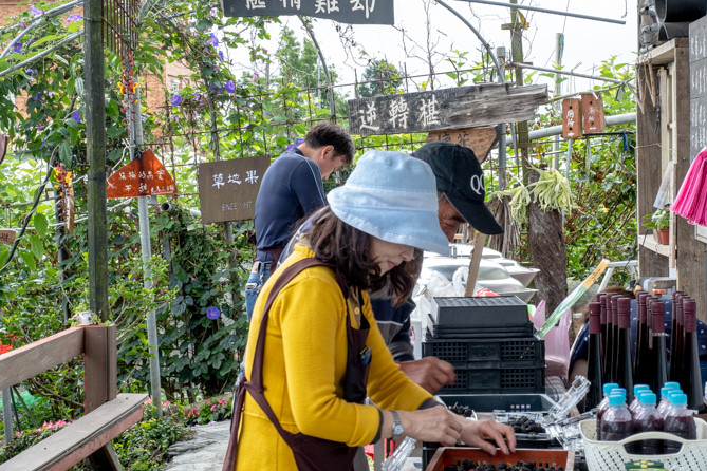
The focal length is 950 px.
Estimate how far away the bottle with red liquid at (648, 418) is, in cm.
214.6
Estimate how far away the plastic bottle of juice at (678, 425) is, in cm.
213.5
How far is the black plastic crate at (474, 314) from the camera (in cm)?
298.4
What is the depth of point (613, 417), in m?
2.13
